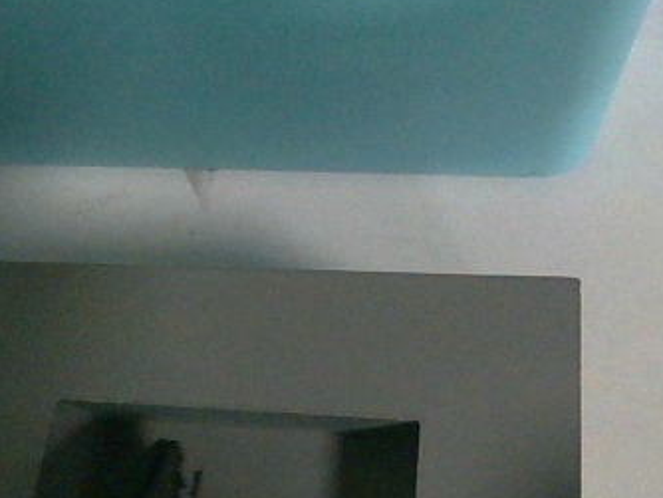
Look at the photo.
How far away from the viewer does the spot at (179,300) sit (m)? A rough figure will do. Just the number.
0.11
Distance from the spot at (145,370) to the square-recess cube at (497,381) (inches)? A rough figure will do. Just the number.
2
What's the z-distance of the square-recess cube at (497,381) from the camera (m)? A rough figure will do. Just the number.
0.10
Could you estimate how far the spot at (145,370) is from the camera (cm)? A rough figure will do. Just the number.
11
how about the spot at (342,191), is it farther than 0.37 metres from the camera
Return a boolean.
False
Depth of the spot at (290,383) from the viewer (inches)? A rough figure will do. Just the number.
4
